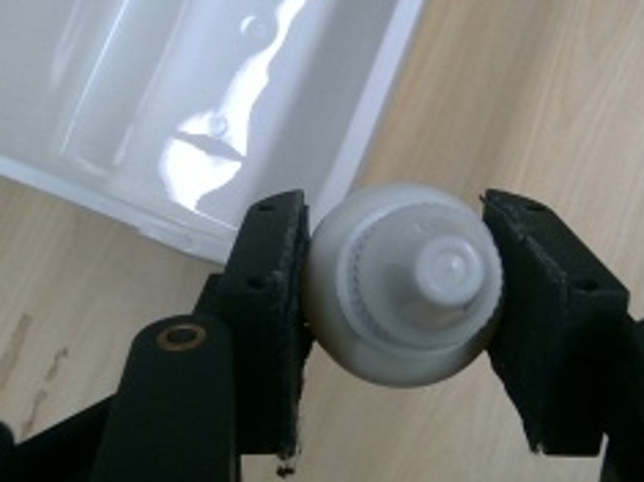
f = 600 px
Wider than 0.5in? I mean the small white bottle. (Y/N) Y
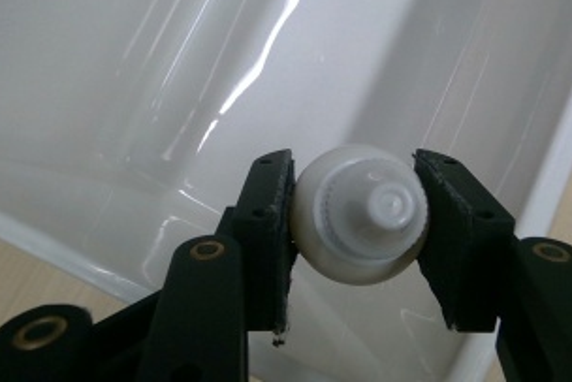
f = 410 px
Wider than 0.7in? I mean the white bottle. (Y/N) Y
